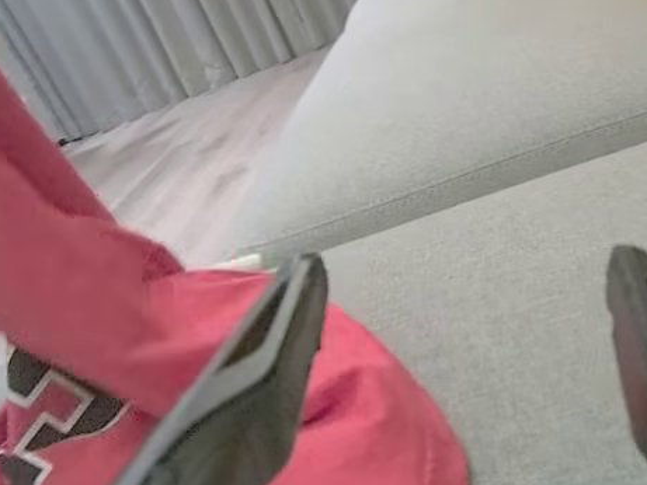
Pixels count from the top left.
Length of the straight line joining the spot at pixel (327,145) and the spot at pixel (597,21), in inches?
Roughly 13.2 in.
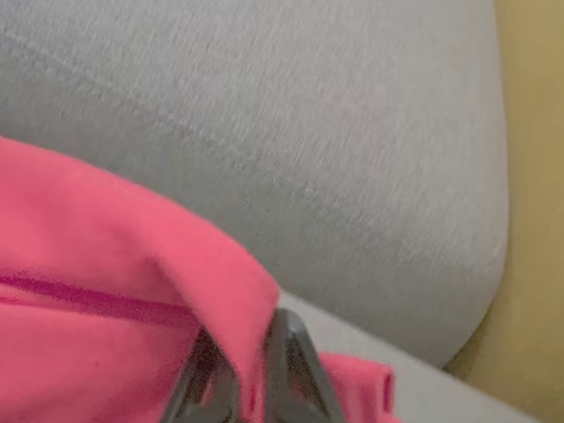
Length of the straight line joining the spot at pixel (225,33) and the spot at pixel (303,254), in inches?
Roughly 5.8 in.
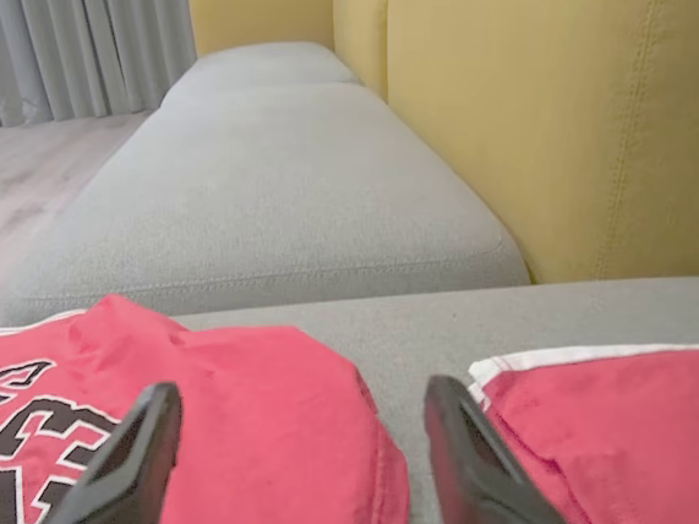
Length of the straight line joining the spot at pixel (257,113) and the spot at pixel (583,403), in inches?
Roughly 38.8 in.
